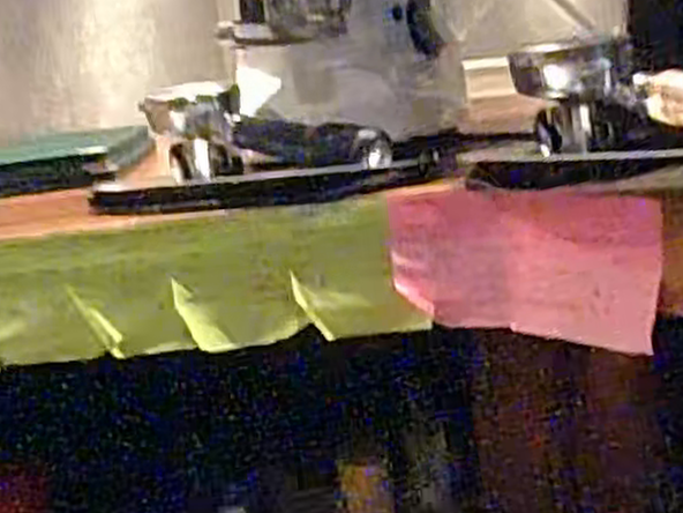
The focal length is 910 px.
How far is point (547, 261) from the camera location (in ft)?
1.594

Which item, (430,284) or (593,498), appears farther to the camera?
(593,498)

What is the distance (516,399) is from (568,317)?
0.182m

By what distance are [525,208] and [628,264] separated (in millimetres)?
62

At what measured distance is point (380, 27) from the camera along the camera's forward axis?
26.38 inches

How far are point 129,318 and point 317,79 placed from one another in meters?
0.265

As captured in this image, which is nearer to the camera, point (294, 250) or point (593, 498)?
point (294, 250)

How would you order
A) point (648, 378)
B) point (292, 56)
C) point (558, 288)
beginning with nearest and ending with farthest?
point (558, 288) < point (648, 378) < point (292, 56)

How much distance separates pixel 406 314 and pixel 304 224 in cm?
7.6

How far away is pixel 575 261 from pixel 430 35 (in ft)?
0.929

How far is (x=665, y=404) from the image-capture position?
23.16 inches

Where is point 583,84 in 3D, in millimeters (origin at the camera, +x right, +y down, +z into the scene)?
(132, -94, 512)

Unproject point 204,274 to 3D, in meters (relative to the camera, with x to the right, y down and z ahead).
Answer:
(-0.078, 0.010, 0.514)

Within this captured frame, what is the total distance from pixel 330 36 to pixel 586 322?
0.317 metres

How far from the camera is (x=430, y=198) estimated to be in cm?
50.7

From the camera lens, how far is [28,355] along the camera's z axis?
1.702ft

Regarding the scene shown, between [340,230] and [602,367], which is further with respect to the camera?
[602,367]

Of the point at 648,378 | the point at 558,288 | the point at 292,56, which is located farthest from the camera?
the point at 292,56

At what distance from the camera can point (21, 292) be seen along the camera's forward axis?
0.508 meters

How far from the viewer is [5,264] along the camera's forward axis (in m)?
0.505

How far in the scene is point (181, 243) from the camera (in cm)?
51.1

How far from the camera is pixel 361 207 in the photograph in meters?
0.511

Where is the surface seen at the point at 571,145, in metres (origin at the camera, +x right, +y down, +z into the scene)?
(0.132, -0.064, 0.538)
